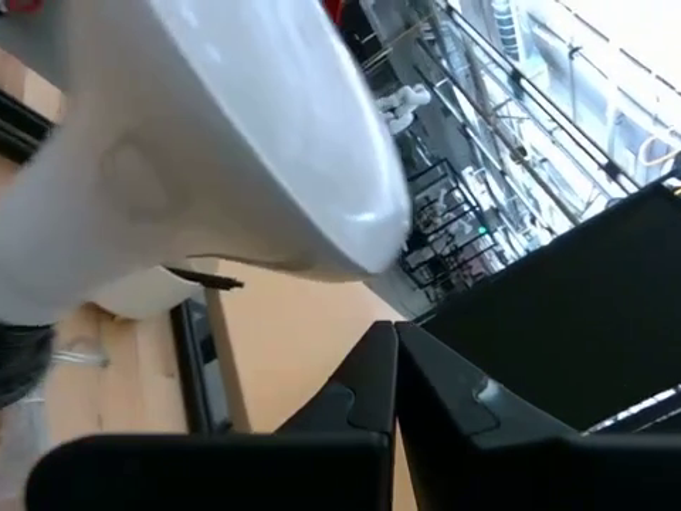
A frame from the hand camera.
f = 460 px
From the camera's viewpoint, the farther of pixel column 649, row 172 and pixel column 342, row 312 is pixel column 649, row 172.
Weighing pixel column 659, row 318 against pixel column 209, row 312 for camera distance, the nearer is pixel column 209, row 312.
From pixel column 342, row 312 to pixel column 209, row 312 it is 48.3 centimetres.
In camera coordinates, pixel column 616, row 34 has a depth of 366.1 centimetres.
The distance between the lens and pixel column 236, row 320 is 61.4 centimetres.
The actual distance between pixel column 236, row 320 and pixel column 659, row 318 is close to 98.0 centimetres.
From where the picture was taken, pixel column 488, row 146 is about 487.3 centimetres away.
